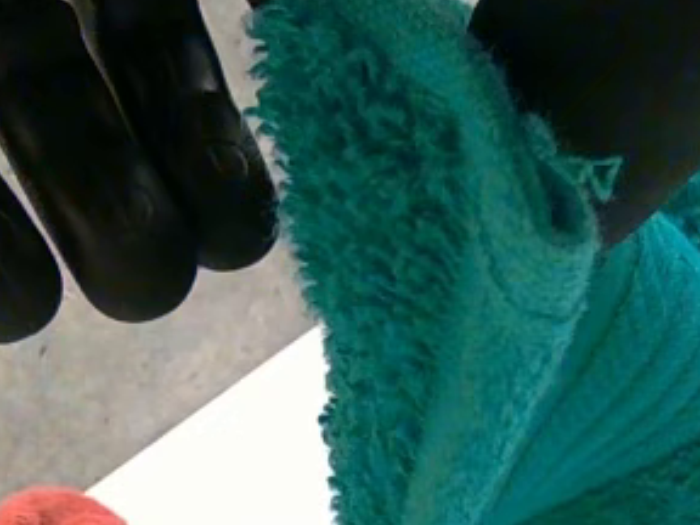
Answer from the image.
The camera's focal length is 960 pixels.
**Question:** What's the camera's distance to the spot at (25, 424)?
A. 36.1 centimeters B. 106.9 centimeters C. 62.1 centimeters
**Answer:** C

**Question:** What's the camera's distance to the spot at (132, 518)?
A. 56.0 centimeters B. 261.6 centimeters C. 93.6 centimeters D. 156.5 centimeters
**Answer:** A

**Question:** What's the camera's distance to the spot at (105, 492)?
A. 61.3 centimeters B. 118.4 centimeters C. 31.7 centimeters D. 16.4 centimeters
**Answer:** A

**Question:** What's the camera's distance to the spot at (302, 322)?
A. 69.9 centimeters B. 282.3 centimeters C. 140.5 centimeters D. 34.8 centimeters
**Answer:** A

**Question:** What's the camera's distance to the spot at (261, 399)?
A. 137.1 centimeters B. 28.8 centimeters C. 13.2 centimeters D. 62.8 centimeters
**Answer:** D

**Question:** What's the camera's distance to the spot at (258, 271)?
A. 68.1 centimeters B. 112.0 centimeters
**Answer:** A

